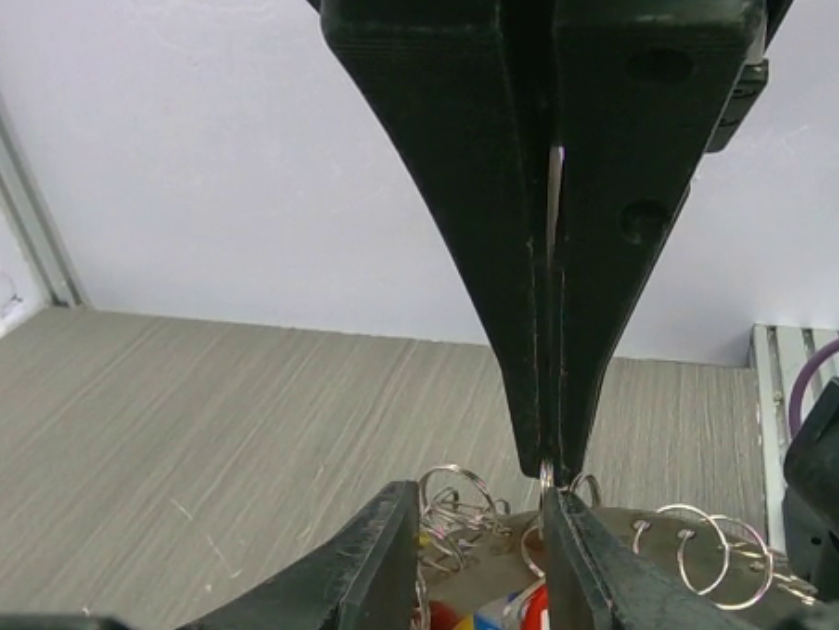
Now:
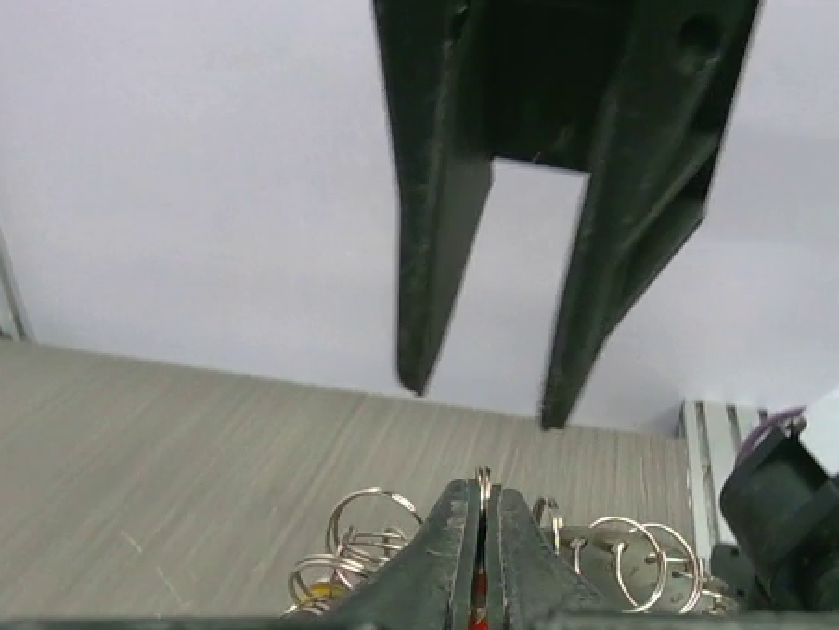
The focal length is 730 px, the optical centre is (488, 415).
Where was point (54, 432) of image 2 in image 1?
[108, 399]
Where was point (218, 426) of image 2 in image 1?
[264, 384]
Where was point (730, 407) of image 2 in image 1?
[806, 330]
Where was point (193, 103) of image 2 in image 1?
[209, 45]
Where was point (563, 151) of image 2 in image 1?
moved
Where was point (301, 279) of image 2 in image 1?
[339, 224]
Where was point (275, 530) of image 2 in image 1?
[322, 490]
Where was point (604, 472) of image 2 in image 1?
[665, 411]
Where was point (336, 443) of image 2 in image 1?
[383, 394]
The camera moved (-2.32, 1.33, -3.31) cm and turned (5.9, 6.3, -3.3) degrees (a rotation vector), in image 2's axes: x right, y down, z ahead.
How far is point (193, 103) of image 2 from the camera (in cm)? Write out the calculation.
In image 1: (209, 45)
Lens distortion: small
Corrected for the turn = (209, 45) rotated by (-5.9, -6.3, 3.3) degrees = (149, 103)
Disparity in x = 149 - 193 = -44 px
Pixels from centre = 149 - 488 = -339 px
Depth = (focal length * move right - pixels from centre * move ahead) / disparity = (730 * (-2.32) - (-339) * (-3.31)) / (-44) = (-1693.6 - 1122.09) / (-44) = -2815.69 / (-44) = 64.0 cm
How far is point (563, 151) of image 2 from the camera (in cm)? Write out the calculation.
In image 1: it moved, so can't triangulate
Depth by eye: about 19.3 cm
